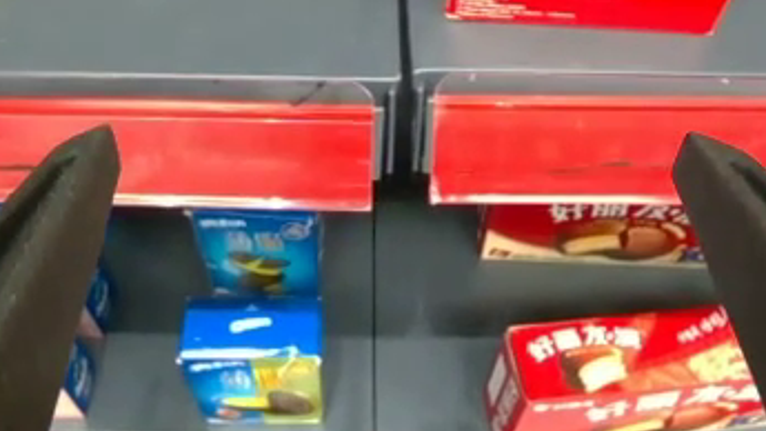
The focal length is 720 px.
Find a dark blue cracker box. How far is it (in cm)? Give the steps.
Pixel: (252, 341)
Endpoints: (178, 361), (320, 361)
Apparent size = 320 − 178 = 142 px
Actual size ≈ 9.8 cm
Distance = focal length × actual size / apparent size = 720 × 9.8 / 142 = 49.7 cm
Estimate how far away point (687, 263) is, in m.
0.657
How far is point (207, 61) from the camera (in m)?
0.256
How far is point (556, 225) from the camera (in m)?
0.633
